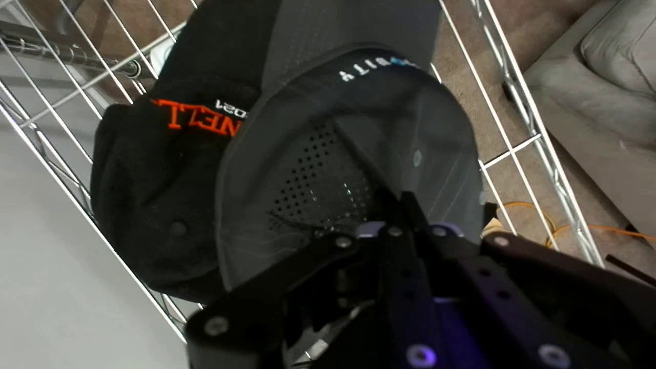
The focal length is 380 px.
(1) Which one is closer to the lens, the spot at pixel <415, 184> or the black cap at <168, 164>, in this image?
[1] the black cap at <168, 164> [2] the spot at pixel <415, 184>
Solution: [2] the spot at pixel <415, 184>
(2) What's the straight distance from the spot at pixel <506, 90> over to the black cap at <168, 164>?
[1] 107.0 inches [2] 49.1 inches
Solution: [2] 49.1 inches
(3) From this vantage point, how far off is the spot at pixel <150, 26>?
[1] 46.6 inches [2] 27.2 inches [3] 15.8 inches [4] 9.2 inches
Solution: [1] 46.6 inches
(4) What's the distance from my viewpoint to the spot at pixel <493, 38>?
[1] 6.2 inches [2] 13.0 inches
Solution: [2] 13.0 inches
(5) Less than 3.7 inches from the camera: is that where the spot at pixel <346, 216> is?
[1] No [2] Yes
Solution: [1] No
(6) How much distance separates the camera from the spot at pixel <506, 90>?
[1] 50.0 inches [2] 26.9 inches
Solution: [1] 50.0 inches
